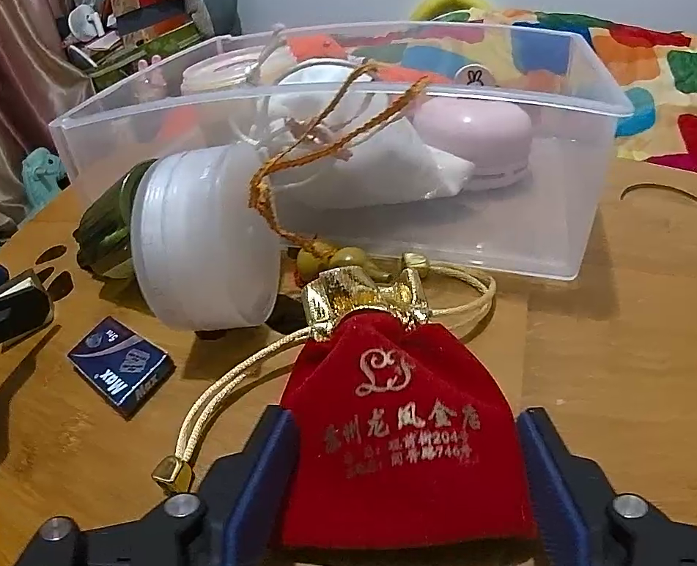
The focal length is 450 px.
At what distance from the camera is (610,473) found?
0.338ft

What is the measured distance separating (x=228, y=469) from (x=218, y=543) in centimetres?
1.9

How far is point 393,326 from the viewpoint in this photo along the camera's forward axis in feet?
0.361

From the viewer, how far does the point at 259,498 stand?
0.080m

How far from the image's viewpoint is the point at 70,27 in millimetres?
1438

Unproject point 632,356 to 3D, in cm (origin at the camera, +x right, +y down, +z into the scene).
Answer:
(9.7, 2.5, 13.2)

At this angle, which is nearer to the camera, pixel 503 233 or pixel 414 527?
pixel 414 527

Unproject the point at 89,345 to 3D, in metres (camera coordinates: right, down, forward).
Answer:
(-0.105, 0.024, 0.161)

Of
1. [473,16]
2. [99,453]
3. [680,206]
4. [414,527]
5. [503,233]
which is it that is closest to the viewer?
[414,527]

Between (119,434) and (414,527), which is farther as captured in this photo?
(119,434)

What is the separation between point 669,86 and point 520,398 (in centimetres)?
65.1

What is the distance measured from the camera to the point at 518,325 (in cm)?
15.0

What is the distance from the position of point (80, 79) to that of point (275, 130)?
74.60 inches

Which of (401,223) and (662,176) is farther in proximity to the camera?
(662,176)

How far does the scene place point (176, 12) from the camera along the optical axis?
1.496 m

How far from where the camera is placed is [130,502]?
0.378ft

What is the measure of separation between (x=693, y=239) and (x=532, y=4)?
1.544 metres

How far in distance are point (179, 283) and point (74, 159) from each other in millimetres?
135

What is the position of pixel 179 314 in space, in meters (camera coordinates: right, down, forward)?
(-0.054, 0.009, 0.137)

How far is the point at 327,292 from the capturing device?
12.9 cm

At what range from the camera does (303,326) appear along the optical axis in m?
0.162

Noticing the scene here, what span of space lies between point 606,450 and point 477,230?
0.089 meters

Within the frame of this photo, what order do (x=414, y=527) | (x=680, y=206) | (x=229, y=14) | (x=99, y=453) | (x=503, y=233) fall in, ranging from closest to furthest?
(x=414, y=527) < (x=99, y=453) < (x=503, y=233) < (x=680, y=206) < (x=229, y=14)
